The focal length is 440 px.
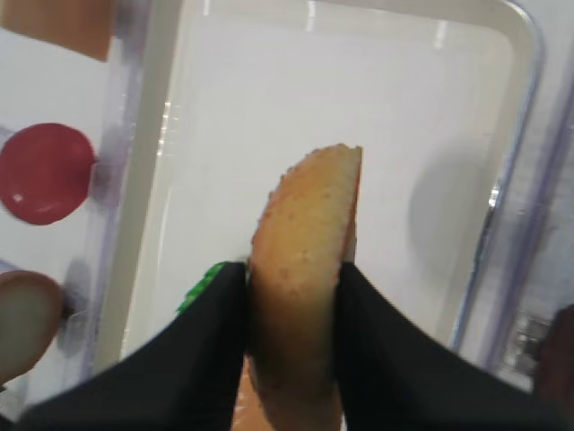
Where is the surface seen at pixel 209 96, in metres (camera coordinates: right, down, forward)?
(-0.061, -0.079, 0.331)

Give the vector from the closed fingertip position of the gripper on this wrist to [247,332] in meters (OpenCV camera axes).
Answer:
(-0.010, 0.009, -0.009)

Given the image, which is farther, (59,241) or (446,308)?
(59,241)

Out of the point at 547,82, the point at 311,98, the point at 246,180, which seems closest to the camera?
the point at 547,82

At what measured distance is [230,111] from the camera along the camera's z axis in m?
0.326

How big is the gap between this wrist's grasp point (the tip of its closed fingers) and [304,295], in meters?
0.021

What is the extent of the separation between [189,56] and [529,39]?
22.8 centimetres

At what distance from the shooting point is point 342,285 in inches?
4.08

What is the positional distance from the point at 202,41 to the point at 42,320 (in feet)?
0.859

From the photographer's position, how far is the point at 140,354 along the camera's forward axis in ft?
0.243

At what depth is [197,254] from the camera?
0.347m

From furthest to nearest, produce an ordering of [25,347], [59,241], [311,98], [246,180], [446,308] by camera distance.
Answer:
[59,241] → [25,347] → [246,180] → [311,98] → [446,308]

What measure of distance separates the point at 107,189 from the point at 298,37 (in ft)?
0.650

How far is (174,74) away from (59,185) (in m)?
0.120

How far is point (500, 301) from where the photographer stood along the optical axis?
0.885 ft

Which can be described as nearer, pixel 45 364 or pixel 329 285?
pixel 329 285

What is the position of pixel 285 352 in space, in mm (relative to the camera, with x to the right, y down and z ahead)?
(-1, 36, 104)

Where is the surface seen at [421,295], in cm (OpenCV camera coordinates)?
(8.7, 6.2, 28.9)

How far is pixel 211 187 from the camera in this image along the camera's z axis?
0.337 meters

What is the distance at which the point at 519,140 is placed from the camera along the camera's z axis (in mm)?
252

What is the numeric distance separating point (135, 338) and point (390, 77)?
0.293m

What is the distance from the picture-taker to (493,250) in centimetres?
27.1

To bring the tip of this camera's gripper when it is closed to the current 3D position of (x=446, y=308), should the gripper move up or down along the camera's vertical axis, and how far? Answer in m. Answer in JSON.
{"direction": "down", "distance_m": 0.043}

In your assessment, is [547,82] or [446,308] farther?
[446,308]

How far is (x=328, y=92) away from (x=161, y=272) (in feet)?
0.646

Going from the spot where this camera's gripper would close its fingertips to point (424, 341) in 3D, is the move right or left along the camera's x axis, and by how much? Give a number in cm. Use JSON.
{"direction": "right", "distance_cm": 2.5}

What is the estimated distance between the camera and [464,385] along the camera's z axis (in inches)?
2.49
